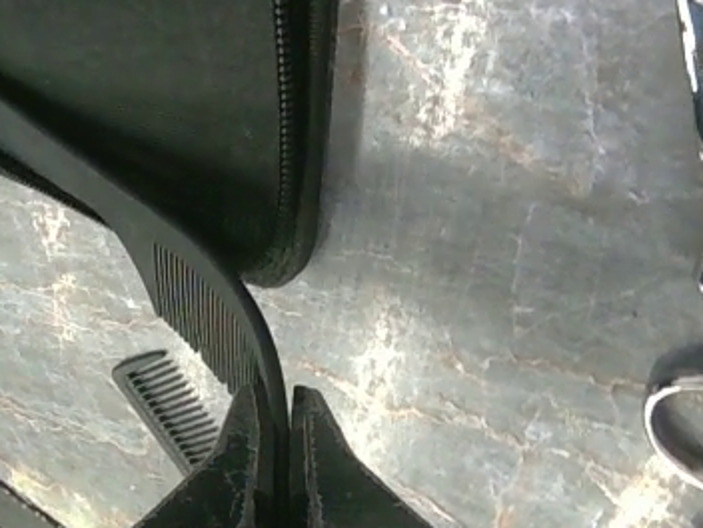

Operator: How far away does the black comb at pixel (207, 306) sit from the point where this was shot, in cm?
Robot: Roughly 16.3 centimeters
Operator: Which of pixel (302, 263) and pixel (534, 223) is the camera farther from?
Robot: Pixel (302, 263)
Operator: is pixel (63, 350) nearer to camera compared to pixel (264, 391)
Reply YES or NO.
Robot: NO
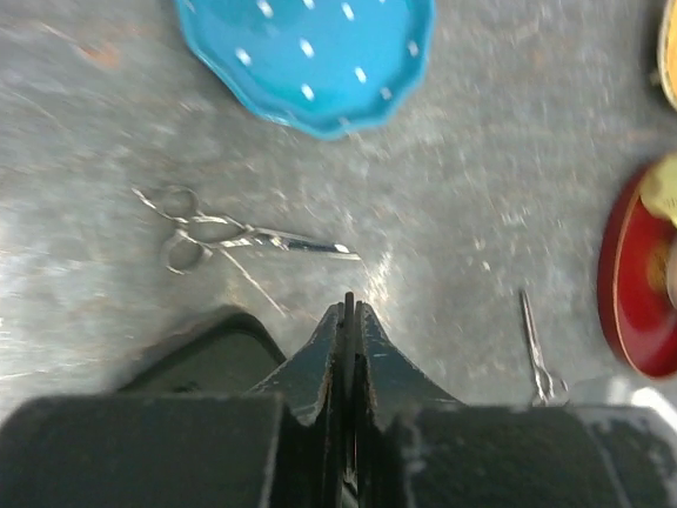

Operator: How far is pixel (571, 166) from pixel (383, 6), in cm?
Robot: Roughly 28.0 centimeters
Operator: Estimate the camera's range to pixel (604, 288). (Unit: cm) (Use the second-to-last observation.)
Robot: Roughly 14.9 centimeters
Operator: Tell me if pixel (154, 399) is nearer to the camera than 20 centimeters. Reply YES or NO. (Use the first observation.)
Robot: NO
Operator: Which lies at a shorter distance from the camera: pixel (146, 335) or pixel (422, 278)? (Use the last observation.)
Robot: Pixel (146, 335)
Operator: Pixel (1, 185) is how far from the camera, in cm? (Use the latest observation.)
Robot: Roughly 25.6 centimeters
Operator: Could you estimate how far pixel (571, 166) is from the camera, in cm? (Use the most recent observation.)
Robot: Roughly 49.3 centimeters
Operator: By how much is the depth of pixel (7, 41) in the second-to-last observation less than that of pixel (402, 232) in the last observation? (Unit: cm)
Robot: 20.4 centimeters
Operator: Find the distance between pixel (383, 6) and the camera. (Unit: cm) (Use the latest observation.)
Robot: Roughly 34.8 centimeters
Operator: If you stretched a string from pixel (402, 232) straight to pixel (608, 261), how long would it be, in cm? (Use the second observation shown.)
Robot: Roughly 29.2 centimeters
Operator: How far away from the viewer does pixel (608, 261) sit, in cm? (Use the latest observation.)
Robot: Roughly 52.0 centimeters
